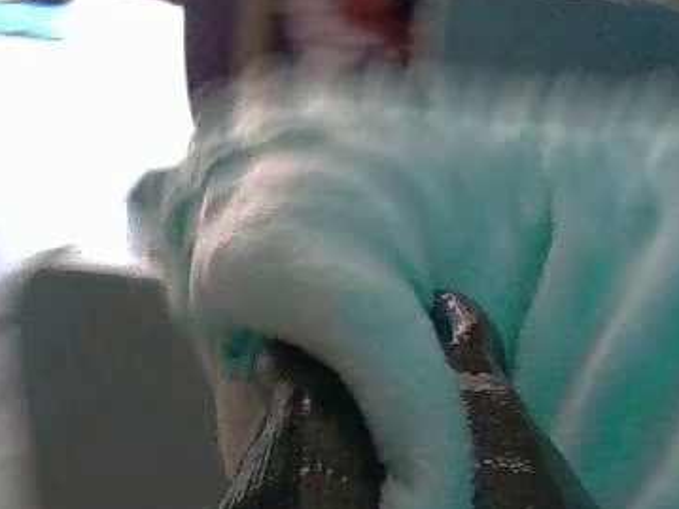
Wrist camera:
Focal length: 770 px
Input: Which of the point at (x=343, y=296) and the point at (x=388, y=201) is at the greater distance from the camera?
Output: the point at (x=388, y=201)
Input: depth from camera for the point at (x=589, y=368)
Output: 10.8 cm
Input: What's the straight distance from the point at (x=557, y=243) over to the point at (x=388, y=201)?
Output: 4.0 cm
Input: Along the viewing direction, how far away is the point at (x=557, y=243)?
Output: 12.5 cm
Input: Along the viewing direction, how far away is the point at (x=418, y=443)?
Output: 6.3 cm
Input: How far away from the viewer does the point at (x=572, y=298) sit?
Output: 11.7 cm
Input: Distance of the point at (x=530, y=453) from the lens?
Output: 6.2 cm
